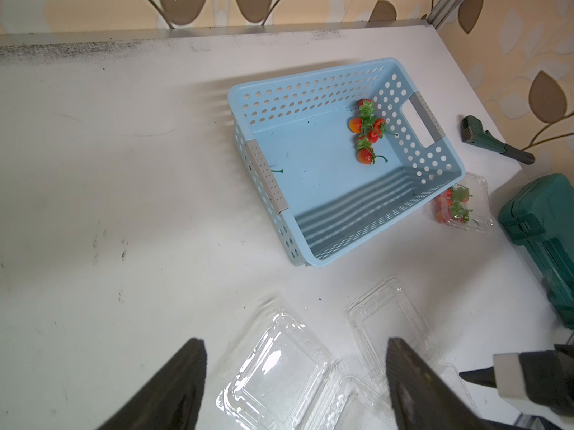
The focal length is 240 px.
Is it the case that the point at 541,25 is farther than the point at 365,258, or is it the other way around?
the point at 541,25

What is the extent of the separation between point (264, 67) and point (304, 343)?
1.310 ft

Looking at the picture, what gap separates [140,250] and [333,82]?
328 mm

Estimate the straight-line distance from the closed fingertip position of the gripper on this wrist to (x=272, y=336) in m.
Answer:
0.206

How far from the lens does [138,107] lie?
0.322m

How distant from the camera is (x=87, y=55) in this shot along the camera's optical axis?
1.064 feet

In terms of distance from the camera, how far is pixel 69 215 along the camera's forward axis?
26.5 centimetres

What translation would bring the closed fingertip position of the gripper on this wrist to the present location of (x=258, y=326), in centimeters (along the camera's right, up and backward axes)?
(-3.6, -7.2, -18.7)

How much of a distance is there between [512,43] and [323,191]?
0.614 meters

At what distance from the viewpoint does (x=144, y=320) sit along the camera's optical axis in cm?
25.5

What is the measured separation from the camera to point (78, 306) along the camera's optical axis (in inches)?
9.63

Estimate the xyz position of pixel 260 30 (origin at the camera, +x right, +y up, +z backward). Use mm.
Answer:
(-47, 314, -438)

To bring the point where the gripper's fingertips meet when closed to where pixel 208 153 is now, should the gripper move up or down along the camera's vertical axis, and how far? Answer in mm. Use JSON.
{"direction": "up", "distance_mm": 127}

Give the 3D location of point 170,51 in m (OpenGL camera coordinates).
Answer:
(-0.171, 0.228, -0.363)

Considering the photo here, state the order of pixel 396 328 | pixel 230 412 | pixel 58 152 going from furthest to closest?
pixel 396 328 → pixel 58 152 → pixel 230 412

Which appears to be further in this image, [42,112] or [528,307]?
[528,307]

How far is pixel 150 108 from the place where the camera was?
1.071 feet

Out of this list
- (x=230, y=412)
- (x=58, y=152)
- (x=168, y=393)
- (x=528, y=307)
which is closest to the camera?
(x=168, y=393)

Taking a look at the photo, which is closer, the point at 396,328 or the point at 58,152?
the point at 58,152

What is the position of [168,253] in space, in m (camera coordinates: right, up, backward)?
(-0.134, -0.041, -0.280)

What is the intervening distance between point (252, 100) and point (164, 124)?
0.124 metres

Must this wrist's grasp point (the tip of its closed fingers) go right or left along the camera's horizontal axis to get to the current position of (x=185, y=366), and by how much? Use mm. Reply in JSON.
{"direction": "left", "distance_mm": 37}

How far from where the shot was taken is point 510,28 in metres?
0.535

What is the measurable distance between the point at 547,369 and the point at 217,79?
0.464 m

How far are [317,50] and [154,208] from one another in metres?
0.395

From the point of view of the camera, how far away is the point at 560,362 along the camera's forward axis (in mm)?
160

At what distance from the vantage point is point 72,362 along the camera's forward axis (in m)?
0.231
